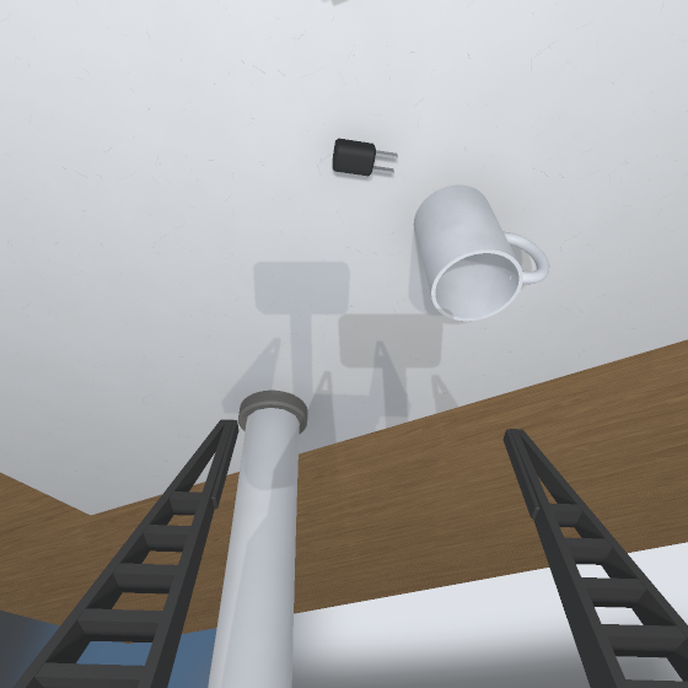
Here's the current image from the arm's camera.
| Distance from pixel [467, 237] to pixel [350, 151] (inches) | 4.4 inches |
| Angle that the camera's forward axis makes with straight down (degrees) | 46 degrees |
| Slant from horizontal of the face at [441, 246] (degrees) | 90 degrees |
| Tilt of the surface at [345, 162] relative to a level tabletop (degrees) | 1 degree |
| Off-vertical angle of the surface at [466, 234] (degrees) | 0 degrees |
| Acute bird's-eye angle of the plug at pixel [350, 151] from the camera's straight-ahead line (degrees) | 79 degrees |
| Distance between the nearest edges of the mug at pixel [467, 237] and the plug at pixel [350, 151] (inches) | 1.7 inches |
